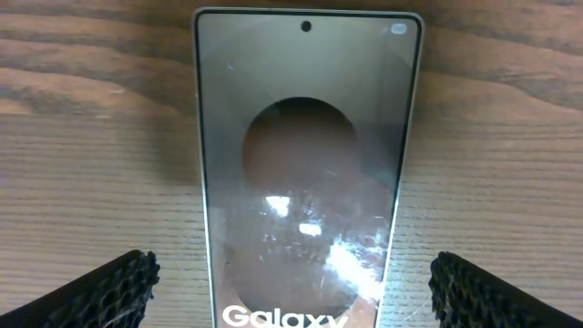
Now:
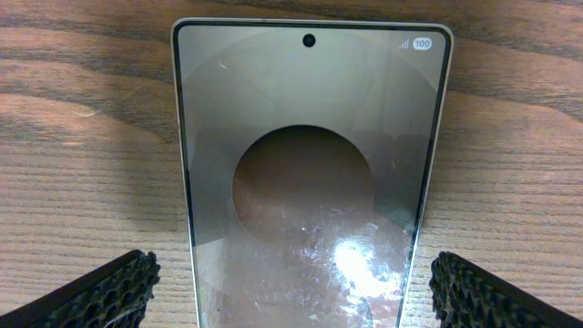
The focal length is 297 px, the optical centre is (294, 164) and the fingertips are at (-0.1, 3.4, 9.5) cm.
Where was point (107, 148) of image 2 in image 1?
[134, 120]
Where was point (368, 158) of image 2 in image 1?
[355, 126]
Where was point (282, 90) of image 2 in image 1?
[284, 68]
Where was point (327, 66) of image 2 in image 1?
[321, 48]
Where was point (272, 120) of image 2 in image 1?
[275, 93]
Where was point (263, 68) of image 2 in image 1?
[269, 50]
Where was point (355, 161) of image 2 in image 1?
[346, 130]
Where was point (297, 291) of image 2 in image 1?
[295, 244]
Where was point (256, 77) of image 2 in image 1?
[263, 58]
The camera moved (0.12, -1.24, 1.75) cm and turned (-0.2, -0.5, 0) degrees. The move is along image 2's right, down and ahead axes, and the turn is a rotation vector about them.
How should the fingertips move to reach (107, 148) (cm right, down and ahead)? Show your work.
Same point in image 1: (134, 120)
Lens distortion: small
Corrected for the turn = (134, 120) rotated by (0.2, 0.5, 0) degrees = (137, 119)
Shift in x = 137 - 107 = 30 px
Pixels from centre = 137 - 294 = -157 px
Depth = (focal length * move right - pixels from centre * move ahead) / shift = (297 * 0.12 - (-157) * 1.75) / 30 = (35.64 - (-274.75)) / 30 = 310.39 / 30 = 10.3 cm
Right of the camera = (x - centre x) * depth / focal length = (107 - 294) * 10.3 / 297 = -6.5 cm
Down from the camera = (y - centre y) * depth / focal length = (148 - 164) * 10.3 / 297 = -0.6 cm
From the fingertips = (right, down, depth) - fingertips = (-6.5, -0.6, 10.3) - (-0.1, 3.4, 9.5) = (-6.4, -4.0, 0.8) cm
If I closed now, would that point be between the fingertips? no
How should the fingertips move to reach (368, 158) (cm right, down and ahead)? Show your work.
Same point in image 1: (355, 126)
Lens distortion: small
Corrected for the turn = (355, 126) rotated by (0.2, 0.5, 0) degrees = (358, 125)
Shift in y = 125 - 158 = -33 px
Pixels from centre = 125 - 164 = -39 px
Depth = (focal length * move down - pixels from centre * move ahead) / shift = (297 * (-1.24) - (-39) * 1.75) / (-33) = (-368.28 - (-68.25)) / (-33) = -300.03 / (-33) = 9.1 cm
Right of the camera = (x - centre x) * depth / focal length = (368 - 294) * 9.1 / 297 = 2.3 cm
Down from the camera = (y - centre y) * depth / focal length = (158 - 164) * 9.1 / 297 = -0.2 cm
From the fingertips = (right, down, depth) - fingertips = (2.3, -0.2, 9.1) - (-0.1, 3.4, 9.5) = (2.4, -3.6, -0.4) cm
If I closed now, would that point be between the fingertips? no
